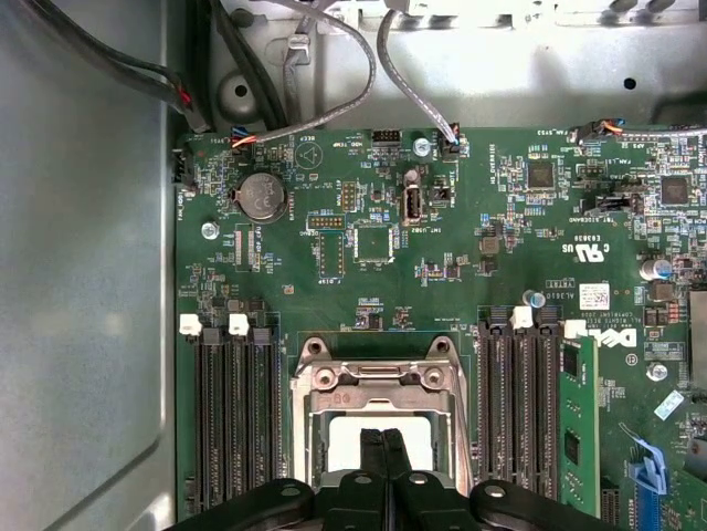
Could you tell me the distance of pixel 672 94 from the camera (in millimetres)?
204

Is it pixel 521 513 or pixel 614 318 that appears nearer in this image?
pixel 521 513

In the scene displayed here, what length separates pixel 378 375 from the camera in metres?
0.187

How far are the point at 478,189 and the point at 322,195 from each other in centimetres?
6.9

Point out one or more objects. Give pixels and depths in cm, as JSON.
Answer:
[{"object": "cpu", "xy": [339, 443], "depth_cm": 18.3}, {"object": "cover", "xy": [371, 377], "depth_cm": 18.8}, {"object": "green memory module", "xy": [573, 420], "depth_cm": 17.3}]

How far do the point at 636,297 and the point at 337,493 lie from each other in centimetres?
16.1

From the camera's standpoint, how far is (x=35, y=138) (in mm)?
117

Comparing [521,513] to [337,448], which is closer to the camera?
[521,513]

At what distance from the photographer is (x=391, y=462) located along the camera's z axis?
0.401 feet

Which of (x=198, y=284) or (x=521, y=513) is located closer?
(x=521, y=513)

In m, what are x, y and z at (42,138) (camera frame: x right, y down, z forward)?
(-0.086, -0.037, 0.120)

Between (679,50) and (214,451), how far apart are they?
0.930 feet

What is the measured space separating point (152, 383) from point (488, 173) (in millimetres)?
169

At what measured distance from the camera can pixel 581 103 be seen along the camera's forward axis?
8.11 inches

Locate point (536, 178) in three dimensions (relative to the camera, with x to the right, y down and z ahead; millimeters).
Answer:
(81, -41, 192)

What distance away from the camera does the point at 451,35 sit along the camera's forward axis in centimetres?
20.9

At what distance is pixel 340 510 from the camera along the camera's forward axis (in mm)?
92

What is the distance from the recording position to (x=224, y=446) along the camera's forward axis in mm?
191
